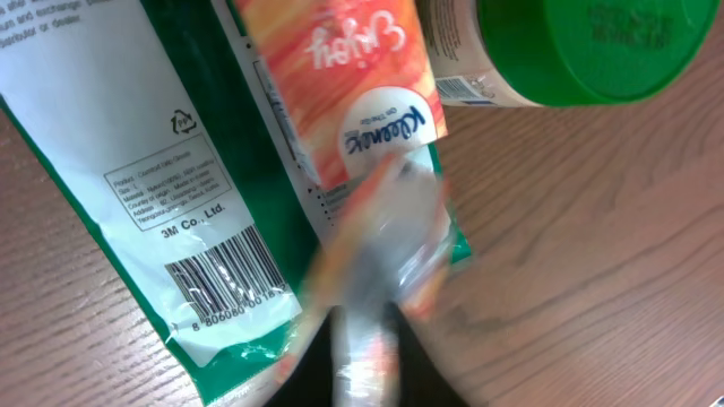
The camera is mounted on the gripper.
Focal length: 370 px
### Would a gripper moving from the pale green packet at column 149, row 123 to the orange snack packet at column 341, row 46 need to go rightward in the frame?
yes

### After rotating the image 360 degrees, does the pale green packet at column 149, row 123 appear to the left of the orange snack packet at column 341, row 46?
yes

